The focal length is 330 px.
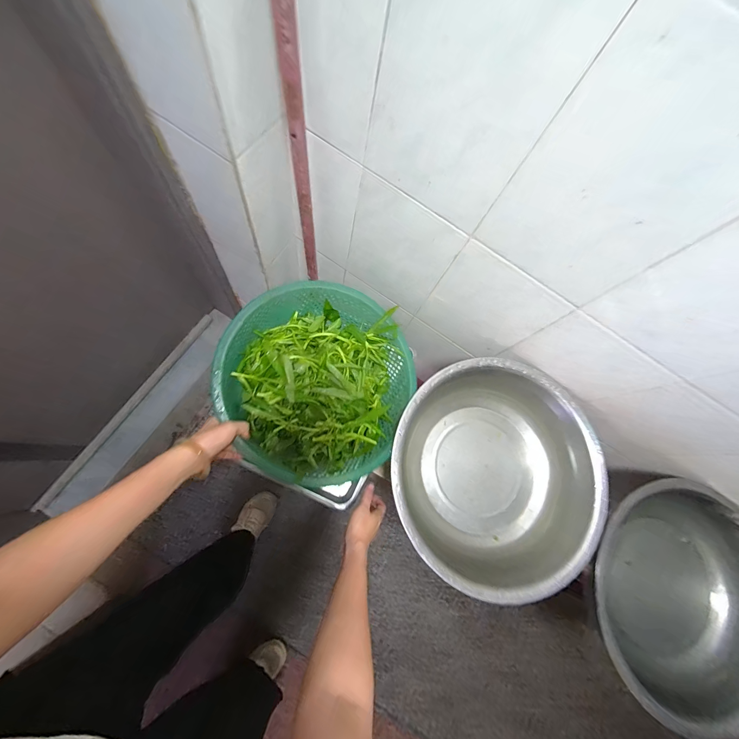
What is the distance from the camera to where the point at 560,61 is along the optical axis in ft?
0.97

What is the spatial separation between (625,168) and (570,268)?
145 millimetres

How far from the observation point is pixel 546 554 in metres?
0.63

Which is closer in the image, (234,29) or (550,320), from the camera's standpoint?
(234,29)

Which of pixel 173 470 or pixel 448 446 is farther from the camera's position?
pixel 448 446

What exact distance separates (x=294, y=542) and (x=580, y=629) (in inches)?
41.07

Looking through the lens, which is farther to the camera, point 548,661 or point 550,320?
point 548,661

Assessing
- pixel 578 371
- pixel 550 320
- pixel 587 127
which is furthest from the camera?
pixel 578 371

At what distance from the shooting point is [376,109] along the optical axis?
426 millimetres

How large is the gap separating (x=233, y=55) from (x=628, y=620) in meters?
1.12

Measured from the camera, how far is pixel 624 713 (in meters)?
1.16

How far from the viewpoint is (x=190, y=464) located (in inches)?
16.85

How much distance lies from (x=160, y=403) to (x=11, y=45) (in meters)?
0.95

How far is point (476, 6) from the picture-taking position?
11.69 inches

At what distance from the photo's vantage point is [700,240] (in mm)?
348

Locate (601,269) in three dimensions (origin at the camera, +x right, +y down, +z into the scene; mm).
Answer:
(307, -133, 437)

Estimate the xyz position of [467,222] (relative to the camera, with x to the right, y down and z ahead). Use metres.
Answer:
(0.146, -0.218, 0.490)

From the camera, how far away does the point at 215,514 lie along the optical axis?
3.491ft

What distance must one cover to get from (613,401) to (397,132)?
0.60m

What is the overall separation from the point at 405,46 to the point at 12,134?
0.56m

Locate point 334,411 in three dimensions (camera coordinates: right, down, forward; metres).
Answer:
(-0.059, 0.070, 0.559)

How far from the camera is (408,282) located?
70.3 centimetres

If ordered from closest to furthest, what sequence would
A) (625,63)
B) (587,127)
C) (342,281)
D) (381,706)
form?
(625,63), (587,127), (342,281), (381,706)
